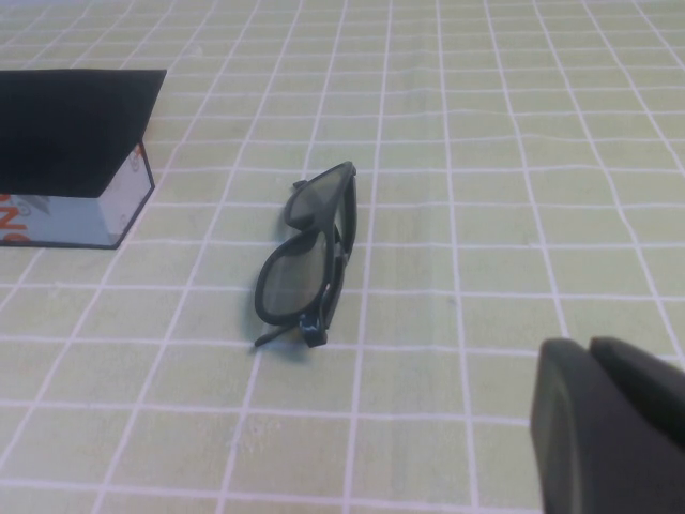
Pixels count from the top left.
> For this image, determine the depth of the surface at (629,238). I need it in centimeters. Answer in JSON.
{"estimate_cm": 36.8}
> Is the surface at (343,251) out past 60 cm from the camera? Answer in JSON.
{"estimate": false}
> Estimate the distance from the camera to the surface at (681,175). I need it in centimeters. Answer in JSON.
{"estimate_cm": 41.7}
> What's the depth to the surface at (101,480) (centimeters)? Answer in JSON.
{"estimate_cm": 25.9}
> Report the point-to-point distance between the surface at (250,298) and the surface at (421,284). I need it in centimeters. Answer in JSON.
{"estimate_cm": 9.1}
